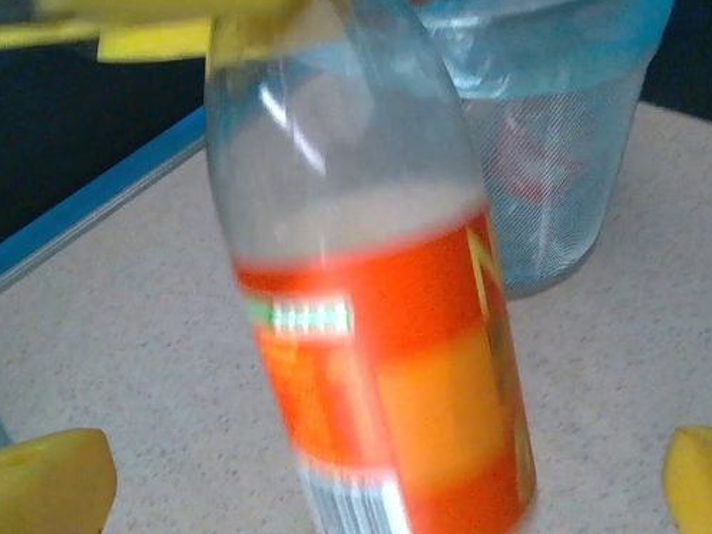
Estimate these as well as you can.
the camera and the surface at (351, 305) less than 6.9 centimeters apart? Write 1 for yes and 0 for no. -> 0
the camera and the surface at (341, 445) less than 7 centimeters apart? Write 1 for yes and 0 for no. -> 0
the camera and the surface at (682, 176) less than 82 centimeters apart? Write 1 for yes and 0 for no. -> 1
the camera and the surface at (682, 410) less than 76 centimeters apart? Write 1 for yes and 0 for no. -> 1
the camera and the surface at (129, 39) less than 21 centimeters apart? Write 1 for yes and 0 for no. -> 1
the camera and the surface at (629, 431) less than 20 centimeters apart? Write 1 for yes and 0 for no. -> 0
